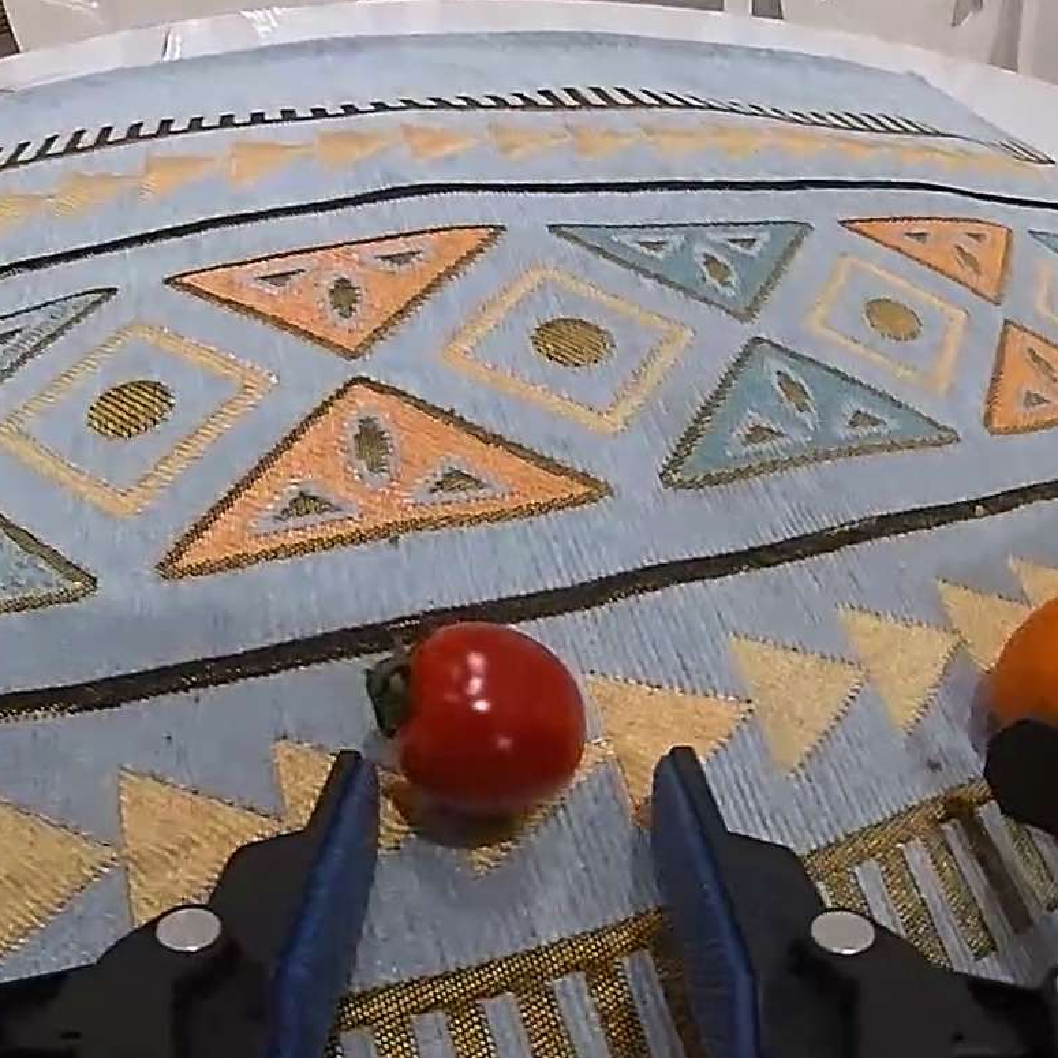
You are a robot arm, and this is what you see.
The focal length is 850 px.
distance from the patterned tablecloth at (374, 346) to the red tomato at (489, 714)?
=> about 10.1cm
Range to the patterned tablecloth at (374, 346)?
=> about 18.2cm
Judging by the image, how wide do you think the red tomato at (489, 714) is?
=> about 2.9cm
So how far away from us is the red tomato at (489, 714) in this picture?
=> about 11.3cm
